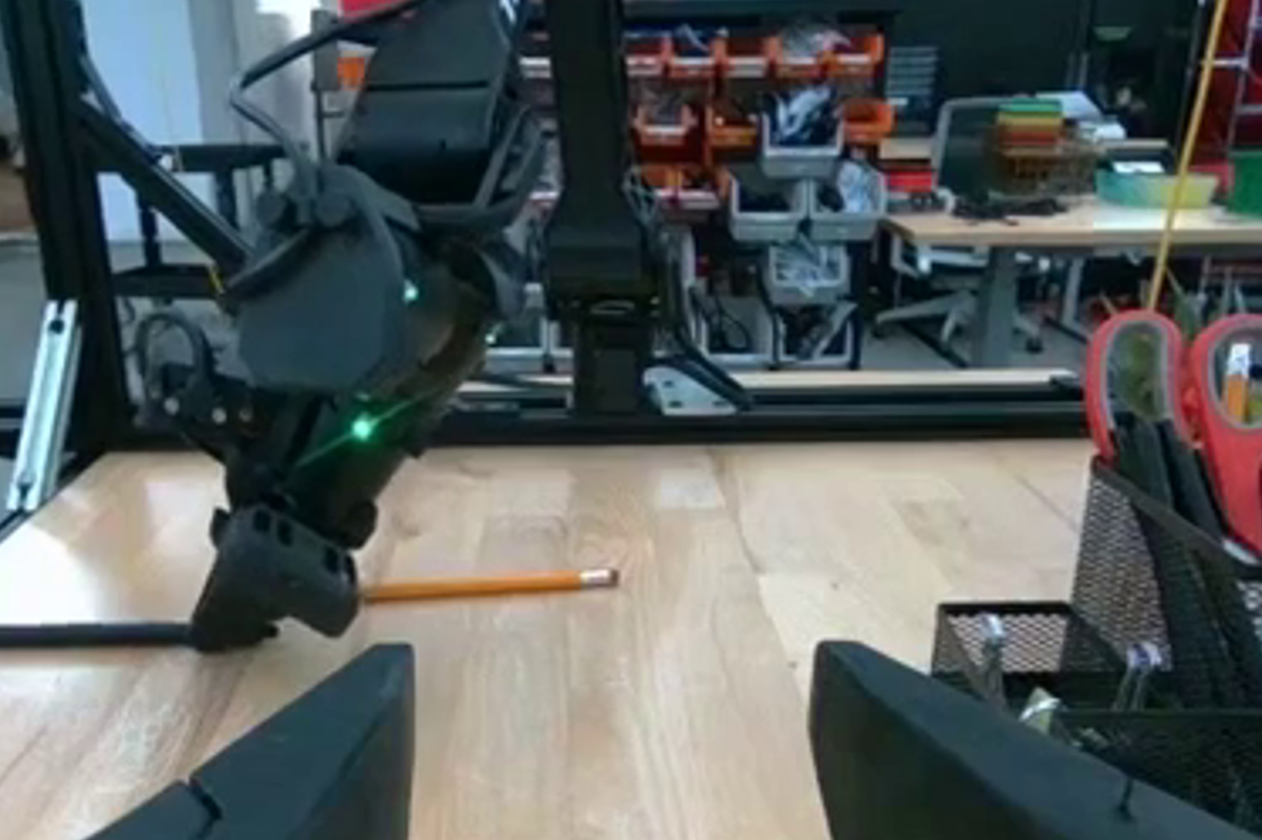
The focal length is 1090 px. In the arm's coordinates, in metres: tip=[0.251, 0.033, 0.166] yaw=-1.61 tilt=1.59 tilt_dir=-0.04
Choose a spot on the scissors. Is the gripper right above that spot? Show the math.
Scissors: pixel (1199, 362)
Where the gripper would land: below the image
Gap right in the image ≈ 0.248 m
Gap up in the image ≈ 0.301 m
Image right, in the arm's axes = (cos(yaw), sin(yaw)) = (cos(-1.61), sin(-1.61)) = (-0.039, -0.999)
Image up, in the arm's axes = (-sin(yaw), cos(yaw)) = (0.999, -0.039)
Move = gap right · image right + gap up · image up = 0.248 · (-0.039, -0.999) + 0.301 · (0.999, -0.039) = (0.291, -0.259) m
Goal = tip + move = (0.251, 0.033) + (0.291, -0.259) = (0.542, -0.226) m
Distance to move = √(0.291² + (-0.259)²) = 0.390 m
Lined up (within 0.02 m)? 0.390 ≥ 0.02, so no
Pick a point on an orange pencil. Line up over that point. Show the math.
Orange pencil: pixel (490, 585)
Where the gripper would land: below the image
Gap right in the image ≈ -0.023 m
Gap up in the image ≈ 0.402 m
Image right, in the arm's axes = (cos(yaw), sin(yaw)) = (cos(-1.61), sin(-1.61)) = (-0.039, -0.999)
Image up, in the arm's axes = (-sin(yaw), cos(yaw)) = (0.999, -0.039)
Move = gap right · image right + gap up · image up = -0.023 · (-0.039, -0.999) + 0.402 · (0.999, -0.039) = (0.402, 0.007) m
Goal = tip + move = (0.251, 0.033) + (0.402, 0.007) = (0.653, 0.040) m
Distance to move = √(0.402² + 0.007²) = 0.402 m
Lined up already (within 0.02 m)? 0.402 ≥ 0.02, so no
